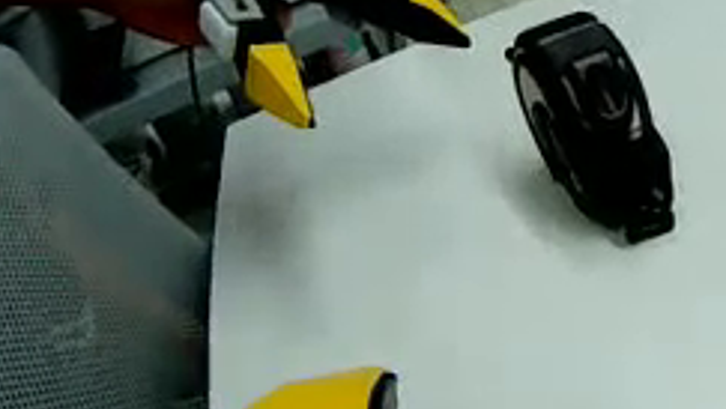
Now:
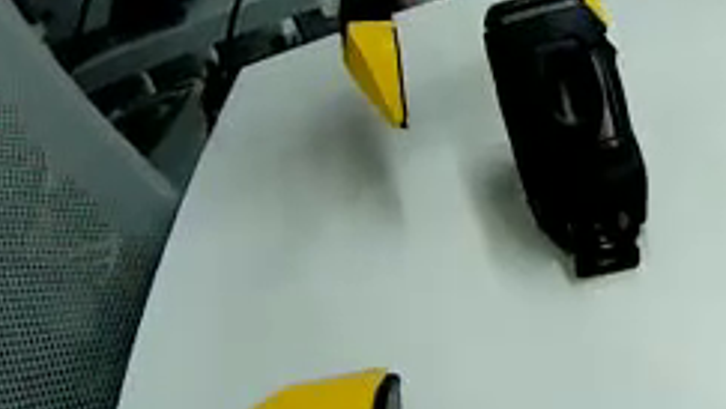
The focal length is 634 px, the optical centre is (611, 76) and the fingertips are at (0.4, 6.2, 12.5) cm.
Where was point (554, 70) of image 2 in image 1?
[594, 77]
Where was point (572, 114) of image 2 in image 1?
[615, 110]
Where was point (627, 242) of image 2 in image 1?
[664, 210]
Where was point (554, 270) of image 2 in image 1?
[603, 242]
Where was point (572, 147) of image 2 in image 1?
[609, 141]
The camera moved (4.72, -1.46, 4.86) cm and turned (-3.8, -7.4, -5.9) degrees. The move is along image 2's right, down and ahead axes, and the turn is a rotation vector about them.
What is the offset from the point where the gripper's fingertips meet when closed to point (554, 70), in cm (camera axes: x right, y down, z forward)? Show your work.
In image 1: (594, 77)
Lens distortion: small
Without the rotation = (594, 77) rotated by (3.8, 7.4, 5.9) degrees = (678, 37)
Disparity in x = 678 - 554 = 124 px
Pixels from centre = 678 - 611 = 67 px
Depth = (focal length * move right - pixels from centre * move ahead) / disparity = (634 * 4.72 - 67 * 4.86) / 124 = (2992.48 - 325.62) / 124 = 2666.86 / 124 = 21.5 cm
Right of the camera = (x - centre x) * depth / focal length = (554 - 611) * 21.5 / 634 = -1.9 cm
Down from the camera = (y - centre y) * depth / focal length = (70 - 76) * 21.5 / 634 = -0.2 cm
From the fingertips = (right, down, depth) - fingertips = (-1.9, -0.2, 21.5) - (0.4, 6.2, 12.5) = (-2.3, -6.4, 9.0) cm
Between the fingers? no
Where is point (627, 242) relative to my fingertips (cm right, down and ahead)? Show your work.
In image 1: (664, 210)
Lens distortion: small
Without the rotation = (664, 210) rotated by (3.8, 7.4, 5.9) degrees = (734, 178)
Disparity in x = 734 - 627 = 107 px
Pixels from centre = 734 - 611 = 123 px
Depth = (focal length * move right - pixels from centre * move ahead) / disparity = (634 * 4.72 - 123 * 4.86) / 107 = (2992.48 - 597.78) / 107 = 2394.7 / 107 = 22.4 cm
Right of the camera: about 0.6 cm
Down from the camera: about 6.0 cm
From the fingertips = (right, down, depth) - fingertips = (0.6, 6.0, 22.4) - (0.4, 6.2, 12.5) = (0.2, -0.2, 9.9) cm
Between the fingers? no
